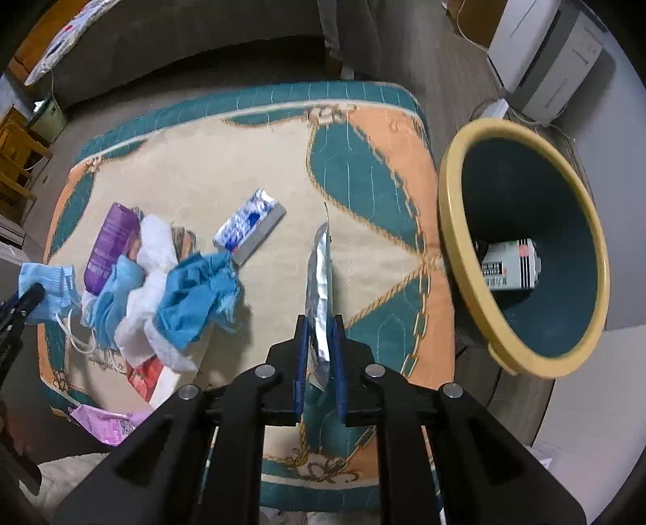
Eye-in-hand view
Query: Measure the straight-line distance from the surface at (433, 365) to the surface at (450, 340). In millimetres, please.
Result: Around 22 millimetres, point to point.
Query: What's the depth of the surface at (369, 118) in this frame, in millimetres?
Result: Somewhere near 203 millimetres.
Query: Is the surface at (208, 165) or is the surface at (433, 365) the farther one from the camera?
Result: The farther one is the surface at (208, 165).
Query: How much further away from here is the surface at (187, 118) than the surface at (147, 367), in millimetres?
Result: About 83 millimetres further away.
